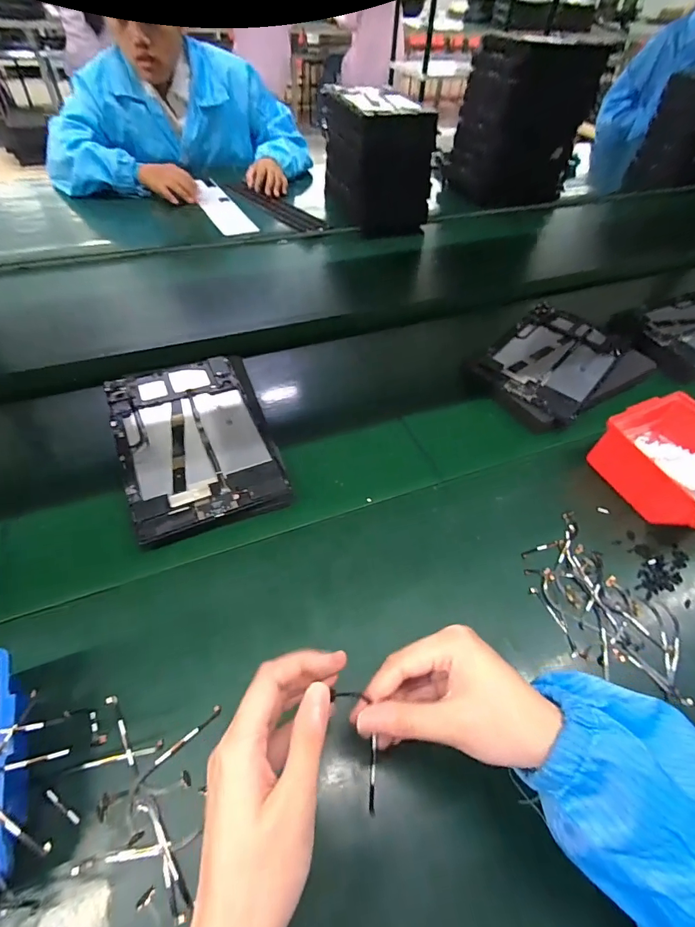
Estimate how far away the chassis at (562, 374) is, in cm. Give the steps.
Edge pixels: (519, 421), (613, 335)
Real span: about 18.0 cm
Span in pixels = sqrt((613 - 519)^2 + (421 - 335)^2) = 127 px
Focal length: about 430 px
Distance = focal length * real span / span in pixels = 430 * 18.0 / 127 = 60.9 cm
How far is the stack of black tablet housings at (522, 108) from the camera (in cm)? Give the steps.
Edge pixels: (553, 34), (483, 208)
Real span: about 41.5 cm
Span in pixels = sqrt((553 - 483)^2 + (208 - 34)^2) = 188 px
Distance = focal length * real span / span in pixels = 430 * 41.5 / 188 = 94.9 cm
